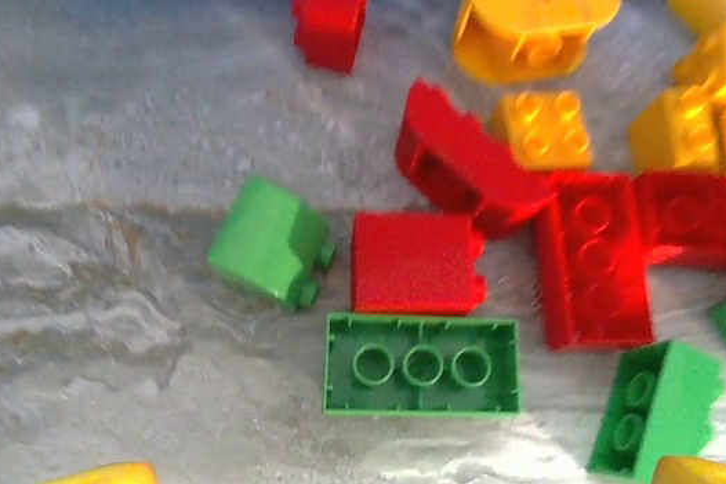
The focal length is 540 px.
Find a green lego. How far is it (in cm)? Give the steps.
Pixel: (392, 366)
Edge pixels: (326, 363), (518, 366)
Size in the image = √((518 − 326)² + (366 − 363)²) = 192 px
Real size ≈ 6.2 cm
Depth = focal length × real size / size in the image = 540 × 6.2 / 192 = 17.4 cm
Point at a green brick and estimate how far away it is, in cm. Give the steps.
Pixel: (668, 384)
Edge pixels: (609, 398), (711, 429)
Size in the image = √((711 − 609)² + (429 − 398)²) = 107 px
Real size ≈ 3.6 cm
Depth = focal length × real size / size in the image = 540 × 3.6 / 107 = 18.2 cm
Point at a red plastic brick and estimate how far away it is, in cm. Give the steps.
Pixel: (465, 170)
Edge pixels: (404, 121), (530, 219)
Size in the image = √((530 − 404)² + (219 − 121)²) = 160 px
Real size ≈ 5.6 cm
Depth = focal length × real size / size in the image = 540 × 5.6 / 160 = 18.9 cm
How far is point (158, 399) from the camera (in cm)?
18.2
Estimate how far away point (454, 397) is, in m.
0.18
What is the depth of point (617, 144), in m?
0.23
